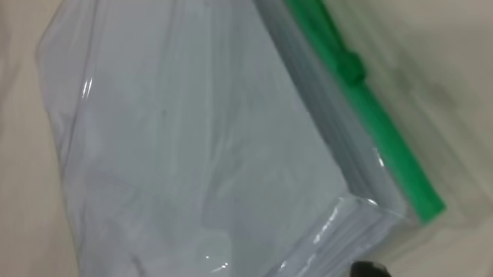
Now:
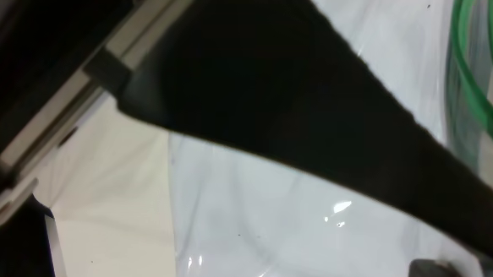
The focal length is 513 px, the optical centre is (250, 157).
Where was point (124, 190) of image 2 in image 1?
[0, 213]
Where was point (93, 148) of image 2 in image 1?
out of view
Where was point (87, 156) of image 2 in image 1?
out of view
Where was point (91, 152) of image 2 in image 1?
out of view
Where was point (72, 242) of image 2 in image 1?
out of view
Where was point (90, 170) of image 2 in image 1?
out of view
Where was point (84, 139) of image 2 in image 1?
out of view
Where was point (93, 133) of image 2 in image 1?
out of view
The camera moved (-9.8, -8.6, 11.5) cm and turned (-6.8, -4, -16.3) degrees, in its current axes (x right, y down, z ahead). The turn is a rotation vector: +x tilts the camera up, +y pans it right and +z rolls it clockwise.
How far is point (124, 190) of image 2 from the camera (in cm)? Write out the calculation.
Match in image 1: (0, 213)
Lens distortion: small
Without the rotation = (0, 213) rotated by (6.8, 4, 16.3) degrees = (45, 87)
Shift in y = 87 - 190 = -103 px
Pixels from centre = 87 - 157 = -70 px
Depth = (focal length · move down - pixels from centre · move ahead) / shift = (513 · (-8.6) - (-70) · 11.5) / (-103) = (-4411.8 - (-805)) / (-103) = -3606.8 / (-103) = 35.0 cm
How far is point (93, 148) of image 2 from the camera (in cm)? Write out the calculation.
Match in image 1: out of view, so can't triangulate
Depth by eye ≈ 39.7 cm
